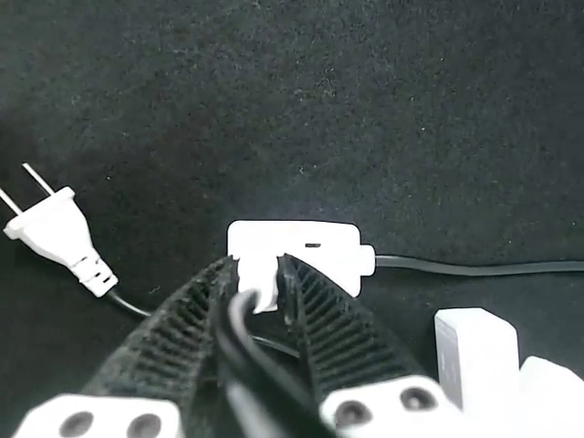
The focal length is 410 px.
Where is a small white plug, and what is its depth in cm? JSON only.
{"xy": [53, 228], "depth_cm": 14.5}
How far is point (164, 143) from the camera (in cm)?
16.6
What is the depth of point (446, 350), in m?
0.159
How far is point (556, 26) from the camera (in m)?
0.203
